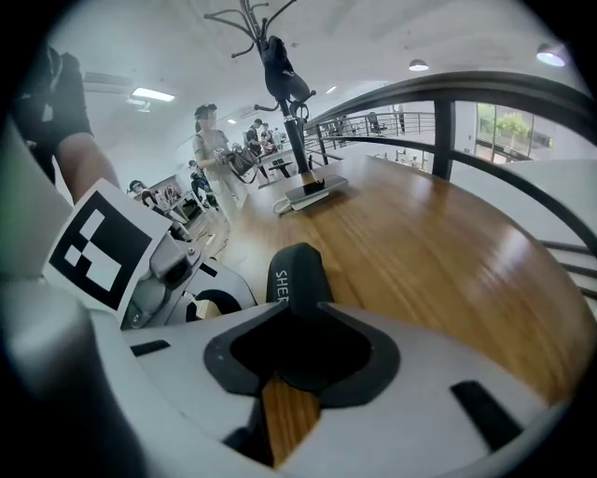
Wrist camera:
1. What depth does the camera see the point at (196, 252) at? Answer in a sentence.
The point at (196, 252) appears at a camera distance of 0.112 m.
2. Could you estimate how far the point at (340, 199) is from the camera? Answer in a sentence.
Relative to the camera, the point at (340, 199) sits at a depth of 0.343 m.
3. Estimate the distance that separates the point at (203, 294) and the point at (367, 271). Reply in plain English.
Straight-line distance, the point at (203, 294) to the point at (367, 271): 0.192 m.
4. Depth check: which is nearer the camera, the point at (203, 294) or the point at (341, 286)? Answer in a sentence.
Comparing how far the point at (203, 294) and the point at (341, 286) are from the camera, the nearer is the point at (203, 294).
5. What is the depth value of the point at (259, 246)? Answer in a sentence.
The range from the camera to the point at (259, 246) is 0.293 m.
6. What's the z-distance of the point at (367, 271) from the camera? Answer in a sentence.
The camera is separated from the point at (367, 271) by 0.178 m.
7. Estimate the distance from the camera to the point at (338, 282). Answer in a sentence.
The z-distance from the camera to the point at (338, 282) is 0.179 m.
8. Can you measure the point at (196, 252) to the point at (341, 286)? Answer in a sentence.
distance from the point at (196, 252) to the point at (341, 286) is roughly 0.170 m
